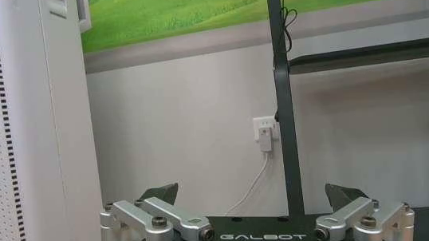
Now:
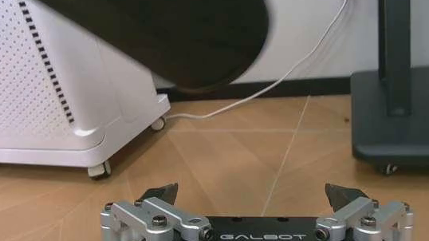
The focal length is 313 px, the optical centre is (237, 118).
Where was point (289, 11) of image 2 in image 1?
[225, 165]
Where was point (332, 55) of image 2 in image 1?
[259, 201]
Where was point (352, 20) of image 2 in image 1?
[272, 175]
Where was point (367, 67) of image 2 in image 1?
[287, 212]
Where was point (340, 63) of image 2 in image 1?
[265, 208]
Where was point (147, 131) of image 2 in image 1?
out of view
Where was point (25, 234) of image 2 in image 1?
out of view
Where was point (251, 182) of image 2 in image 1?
out of view
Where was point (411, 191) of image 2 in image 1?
out of view
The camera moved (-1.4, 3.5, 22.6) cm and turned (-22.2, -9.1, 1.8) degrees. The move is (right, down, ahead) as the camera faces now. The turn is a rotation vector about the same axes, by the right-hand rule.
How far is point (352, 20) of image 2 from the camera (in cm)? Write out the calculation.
Match in image 1: (272, 175)
Lens distortion: small
With the camera's turn undone = (272, 175) rotated by (22.2, 9.1, -1.8) degrees = (325, 50)
Shift in y = 50 - 20 = 30 px
Pixels from centre = 50 - 118 = -68 px
Depth = (focal length * move down - pixels from centre * move ahead) / shift = (313 * 3.5 - (-68) * 22.6) / 30 = (1095.5 - (-1536.8)) / 30 = 2632.3 / 30 = 87.7 cm
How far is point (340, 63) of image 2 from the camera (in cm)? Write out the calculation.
Match in image 1: (265, 208)
Lens distortion: small
With the camera's turn undone = (265, 208) rotated by (22.2, 9.1, -1.8) degrees = (316, 83)
Shift in x = 316 - 340 = -24 px
Pixels from centre = 316 - 237 = 79 px
Depth = (focal length * move right - pixels from centre * move ahead) / shift = (313 * (-1.4) - 79 * 22.6) / (-24) = (-438.2 - 1785.4) / (-24) = -2223.6 / (-24) = 92.6 cm
